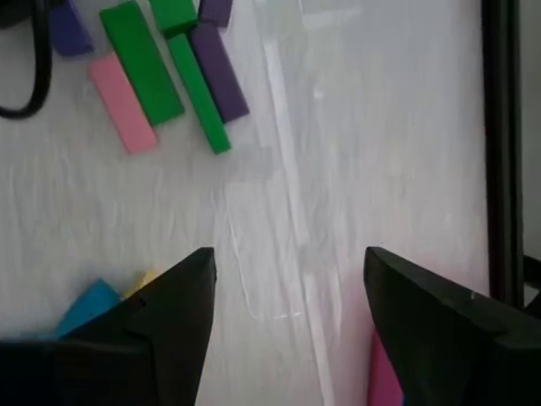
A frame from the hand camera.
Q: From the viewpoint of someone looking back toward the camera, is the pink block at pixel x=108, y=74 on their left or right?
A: right
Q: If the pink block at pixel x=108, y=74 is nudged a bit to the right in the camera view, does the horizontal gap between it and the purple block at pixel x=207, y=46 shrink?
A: yes
